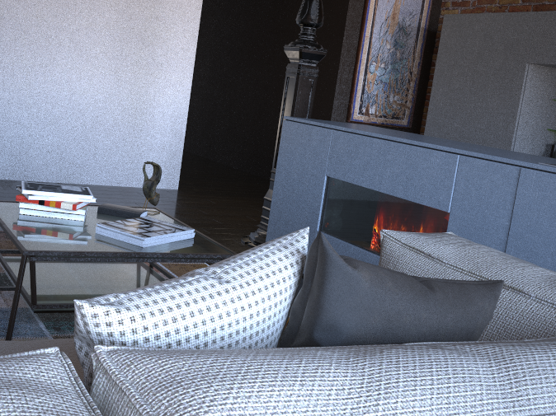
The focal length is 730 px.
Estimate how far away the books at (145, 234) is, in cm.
265.5
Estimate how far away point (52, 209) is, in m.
2.84
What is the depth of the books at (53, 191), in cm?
283.8
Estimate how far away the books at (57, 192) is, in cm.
284.0
